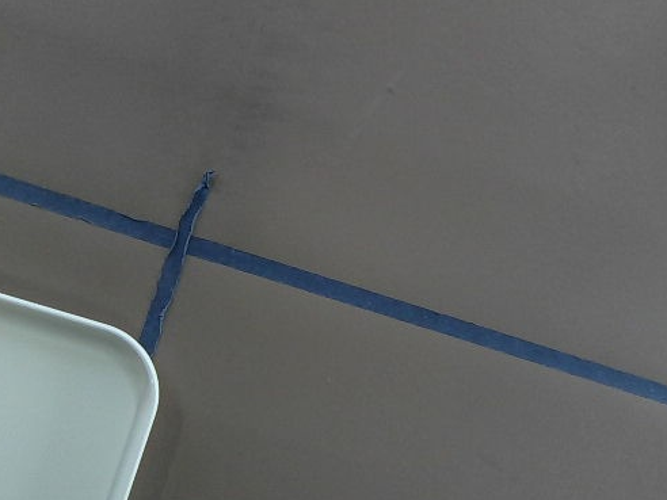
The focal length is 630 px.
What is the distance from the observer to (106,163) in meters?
0.322

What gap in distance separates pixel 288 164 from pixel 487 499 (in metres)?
0.205

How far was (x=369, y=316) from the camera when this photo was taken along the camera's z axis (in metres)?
0.328

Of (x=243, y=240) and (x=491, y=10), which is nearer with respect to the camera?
(x=243, y=240)

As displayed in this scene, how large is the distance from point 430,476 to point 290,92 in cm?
21.3

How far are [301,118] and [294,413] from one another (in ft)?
0.502

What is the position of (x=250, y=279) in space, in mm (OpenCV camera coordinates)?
(-43, 15, 323)

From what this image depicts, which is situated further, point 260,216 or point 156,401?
point 260,216

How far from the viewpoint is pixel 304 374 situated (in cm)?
32.2

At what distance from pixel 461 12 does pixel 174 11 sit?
0.152 m

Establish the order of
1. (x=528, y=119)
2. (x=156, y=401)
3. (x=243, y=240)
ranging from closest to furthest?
(x=156, y=401) → (x=243, y=240) → (x=528, y=119)

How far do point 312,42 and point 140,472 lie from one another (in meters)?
0.236

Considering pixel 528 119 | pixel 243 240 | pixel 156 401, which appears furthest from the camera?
pixel 528 119

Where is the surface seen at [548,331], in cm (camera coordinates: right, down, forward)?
(11.7, 4.4, 33.7)

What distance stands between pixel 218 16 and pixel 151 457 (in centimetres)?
22.6

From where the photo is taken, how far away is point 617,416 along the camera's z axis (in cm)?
33.7

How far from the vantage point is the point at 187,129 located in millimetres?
327

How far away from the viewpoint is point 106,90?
32.5 cm

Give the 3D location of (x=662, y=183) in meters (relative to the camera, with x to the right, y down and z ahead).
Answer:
(0.185, -0.037, 0.351)

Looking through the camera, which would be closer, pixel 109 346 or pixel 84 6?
pixel 109 346

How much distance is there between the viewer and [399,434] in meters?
0.324

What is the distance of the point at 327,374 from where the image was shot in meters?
0.323

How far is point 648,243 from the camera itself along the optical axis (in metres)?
0.347
